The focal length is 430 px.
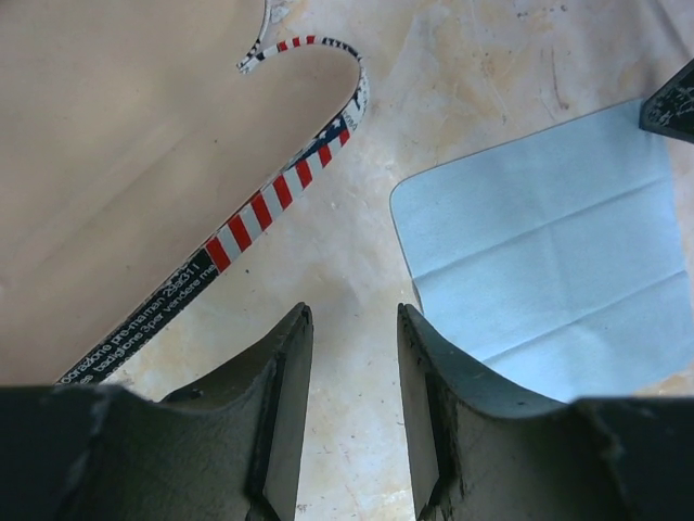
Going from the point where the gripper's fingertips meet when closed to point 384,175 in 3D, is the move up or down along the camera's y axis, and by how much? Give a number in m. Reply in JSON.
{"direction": "up", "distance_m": 0.054}

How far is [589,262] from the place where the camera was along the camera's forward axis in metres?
0.20

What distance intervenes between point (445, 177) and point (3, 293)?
17.2cm

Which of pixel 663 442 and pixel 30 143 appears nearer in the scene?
pixel 663 442

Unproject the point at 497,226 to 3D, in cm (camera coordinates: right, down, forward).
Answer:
(6.4, -1.5, 18.6)

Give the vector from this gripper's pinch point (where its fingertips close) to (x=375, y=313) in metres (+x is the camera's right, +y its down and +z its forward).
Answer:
(0.009, 0.003, 0.030)

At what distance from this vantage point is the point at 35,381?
0.15 metres

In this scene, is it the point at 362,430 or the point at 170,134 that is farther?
the point at 362,430

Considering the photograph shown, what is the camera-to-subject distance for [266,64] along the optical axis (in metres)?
0.15

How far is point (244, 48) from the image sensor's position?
0.483ft

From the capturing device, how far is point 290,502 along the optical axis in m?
0.10

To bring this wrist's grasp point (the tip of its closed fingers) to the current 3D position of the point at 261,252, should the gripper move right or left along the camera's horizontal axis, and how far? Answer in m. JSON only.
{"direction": "left", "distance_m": 0.037}

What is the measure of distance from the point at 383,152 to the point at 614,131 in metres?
0.11

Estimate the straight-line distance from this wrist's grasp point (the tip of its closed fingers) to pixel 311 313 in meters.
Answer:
0.02

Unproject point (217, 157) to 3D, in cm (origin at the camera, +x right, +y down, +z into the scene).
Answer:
(-5.0, -3.8, 15.7)

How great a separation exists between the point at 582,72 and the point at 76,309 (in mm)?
230

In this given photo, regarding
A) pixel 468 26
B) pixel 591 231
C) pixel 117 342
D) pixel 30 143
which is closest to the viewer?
pixel 117 342

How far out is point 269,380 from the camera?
8.5 cm

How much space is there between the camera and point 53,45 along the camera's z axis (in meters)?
0.14

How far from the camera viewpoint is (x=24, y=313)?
0.496 ft

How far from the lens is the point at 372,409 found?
18.4cm

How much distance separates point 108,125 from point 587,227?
0.20 m

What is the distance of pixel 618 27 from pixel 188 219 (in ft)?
0.67

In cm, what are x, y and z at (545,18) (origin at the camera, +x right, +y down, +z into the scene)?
(8.3, -10.4, 17.9)

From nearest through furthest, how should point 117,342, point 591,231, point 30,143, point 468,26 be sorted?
point 117,342 → point 30,143 → point 468,26 → point 591,231

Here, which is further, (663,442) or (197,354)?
(197,354)

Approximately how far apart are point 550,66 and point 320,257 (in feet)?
0.43
